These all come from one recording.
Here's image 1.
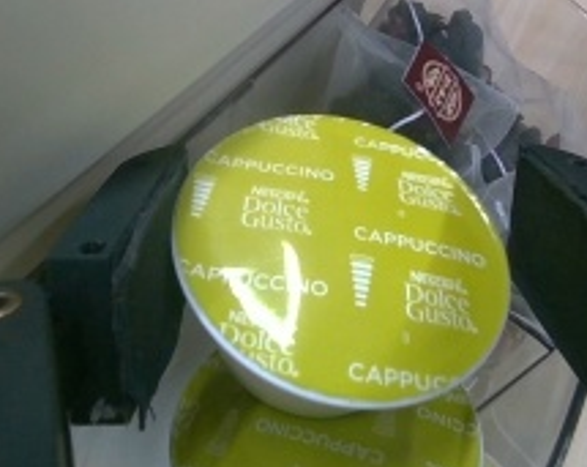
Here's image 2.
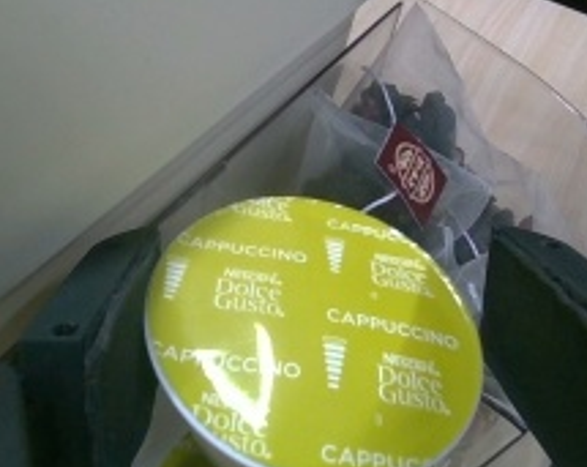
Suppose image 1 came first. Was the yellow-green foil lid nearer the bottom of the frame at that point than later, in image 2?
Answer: No
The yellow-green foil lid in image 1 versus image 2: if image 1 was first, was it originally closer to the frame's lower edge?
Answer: No
